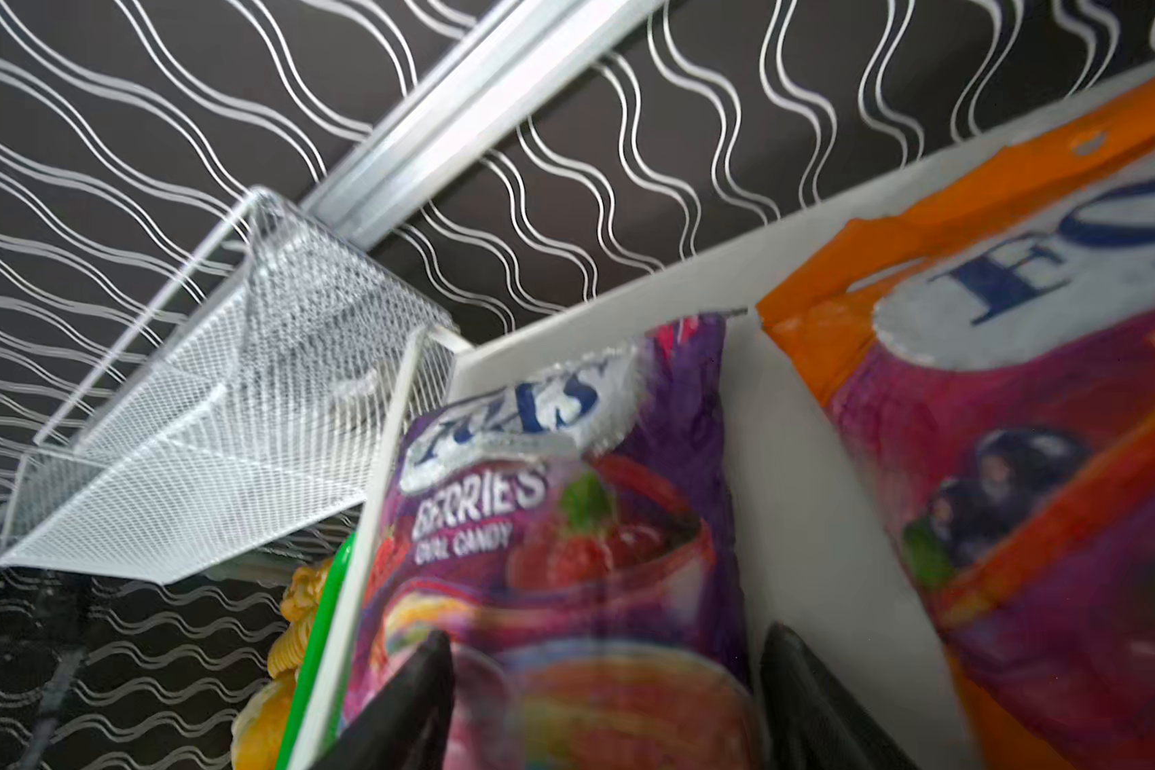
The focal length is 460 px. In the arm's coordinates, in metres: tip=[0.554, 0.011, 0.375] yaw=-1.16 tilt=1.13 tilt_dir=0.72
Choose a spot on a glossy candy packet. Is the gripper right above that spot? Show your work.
Glossy candy packet: at (567, 508)
Going straight down, the gripper lands at: (605, 655)
Gap right in the image ~ -0.002 m
Gap up in the image ~ 0.026 m
Image right, in the arm's axes = (cos(yaw), sin(yaw)) = (cos(-1.16), sin(-1.16)) = (0.399, -0.917)
Image up, in the arm's axes = (-sin(yaw), cos(yaw)) = (0.917, 0.399)
Move = gap right * image right + gap up * image up = -0.002 * (0.399, -0.917) + 0.026 * (0.917, 0.399) = (0.023, 0.012) m
New position = tip + move = (0.554, 0.011) + (0.023, 0.012) = (0.577, 0.023) m
Length of the move = sqrt(0.023**2 + 0.012**2) = 0.026 m
Lined up (within 0.02 m)? 0.026 >= 0.02, so no
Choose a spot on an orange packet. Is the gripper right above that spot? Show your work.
Orange packet: at (1075, 423)
Going straight down, the gripper lands at: (605, 655)
Gap right in the image ~ 0.083 m
Gap up in the image ~ 0.022 m
Image right, in the arm's axes = (cos(yaw), sin(yaw)) = (cos(-1.16), sin(-1.16)) = (0.399, -0.917)
Image up, in the arm's axes = (-sin(yaw), cos(yaw)) = (0.917, 0.399)
Move = gap right * image right + gap up * image up = 0.083 * (0.399, -0.917) + 0.022 * (0.917, 0.399) = (0.053, -0.067) m
New position = tip + move = (0.554, 0.011) + (0.053, -0.067) = (0.607, -0.056) m
Length of the move = sqrt(0.053**2 + (-0.067)**2) = 0.085 m
Lined up (within 0.02 m)? 0.085 >= 0.02, so no
